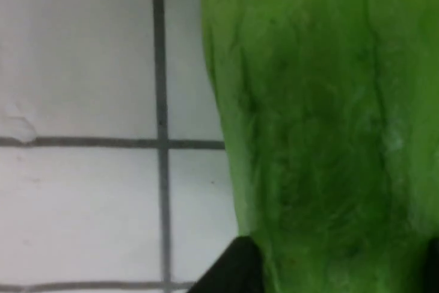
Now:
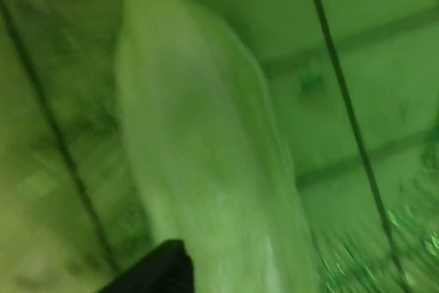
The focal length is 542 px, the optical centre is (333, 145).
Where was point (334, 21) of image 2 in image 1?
out of view
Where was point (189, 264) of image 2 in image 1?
on the gripper
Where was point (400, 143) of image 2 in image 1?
out of view
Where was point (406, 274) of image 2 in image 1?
out of view
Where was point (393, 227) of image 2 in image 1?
out of view
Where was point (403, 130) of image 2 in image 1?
out of view
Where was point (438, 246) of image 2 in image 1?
out of view
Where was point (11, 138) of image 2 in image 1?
out of view
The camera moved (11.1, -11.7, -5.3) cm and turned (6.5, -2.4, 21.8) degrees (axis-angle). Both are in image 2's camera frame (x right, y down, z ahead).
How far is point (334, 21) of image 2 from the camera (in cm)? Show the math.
Match in image 1: out of view, so can't triangulate
Depth ≈ 19.1 cm
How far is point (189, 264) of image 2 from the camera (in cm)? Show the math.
Match in image 1: it moves with the camera, so can't triangulate
Depth ≈ 11.4 cm
